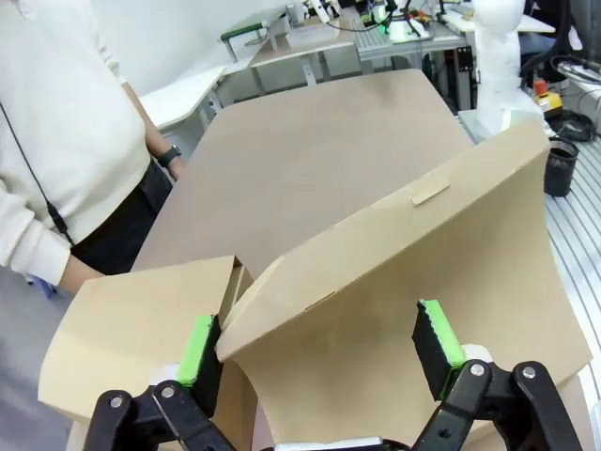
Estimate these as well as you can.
Is pixel (279,29) nearer the camera than pixel (221,351) is?
A) Yes
B) No
=> B)
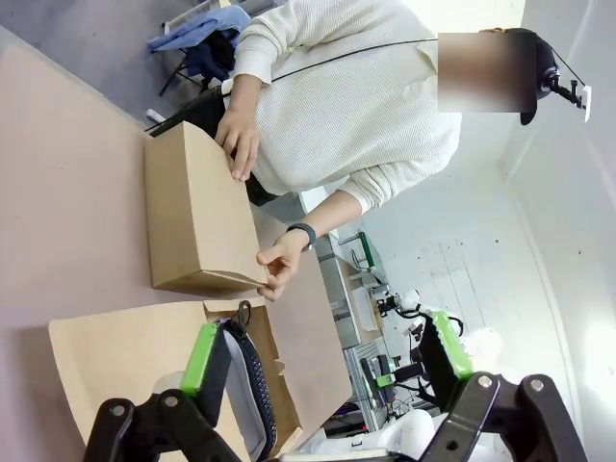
Is pixel (224,64) nearer the camera than pixel (540,334) is?
A) Yes
B) No
=> A)
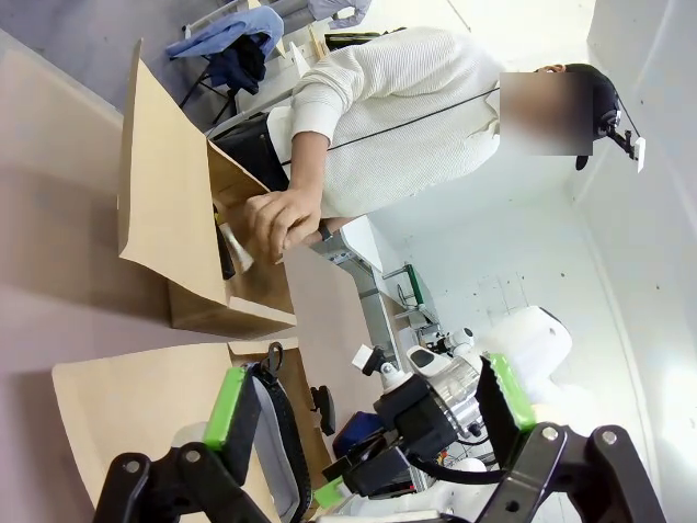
Is pixel (255,81) nearer the camera than pixel (356,183) is?
A) No
B) Yes
=> A)
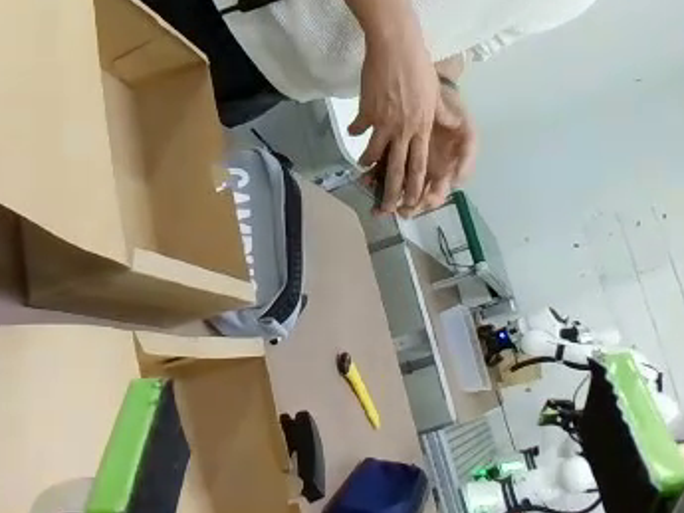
Is pixel (110,38) nearer the camera than pixel (16,4) is?
A) No
B) Yes
=> A)
